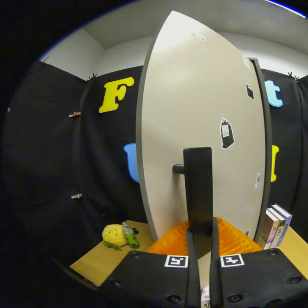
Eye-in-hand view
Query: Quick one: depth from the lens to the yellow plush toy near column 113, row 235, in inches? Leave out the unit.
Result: 22.7
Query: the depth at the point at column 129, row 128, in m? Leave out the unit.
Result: 0.835
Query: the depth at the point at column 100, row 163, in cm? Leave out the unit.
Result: 88.5
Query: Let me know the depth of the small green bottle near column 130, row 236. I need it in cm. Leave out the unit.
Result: 55.6
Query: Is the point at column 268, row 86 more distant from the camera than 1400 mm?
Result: no
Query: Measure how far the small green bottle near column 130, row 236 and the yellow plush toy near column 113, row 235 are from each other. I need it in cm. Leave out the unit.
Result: 10.0
